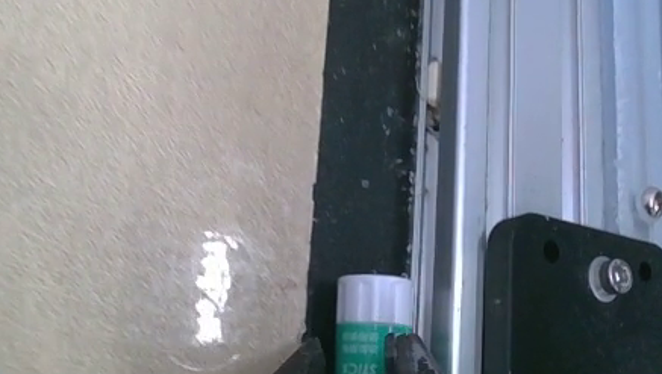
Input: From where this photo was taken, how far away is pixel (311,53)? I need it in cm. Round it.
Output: 17 centimeters
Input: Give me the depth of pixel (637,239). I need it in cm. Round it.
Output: 19 centimeters
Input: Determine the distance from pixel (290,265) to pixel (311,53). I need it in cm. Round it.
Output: 5 centimeters
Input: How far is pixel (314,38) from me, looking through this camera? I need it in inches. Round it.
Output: 7 inches
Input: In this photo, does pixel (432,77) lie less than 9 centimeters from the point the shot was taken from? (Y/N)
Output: N
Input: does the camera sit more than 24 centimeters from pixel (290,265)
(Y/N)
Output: N
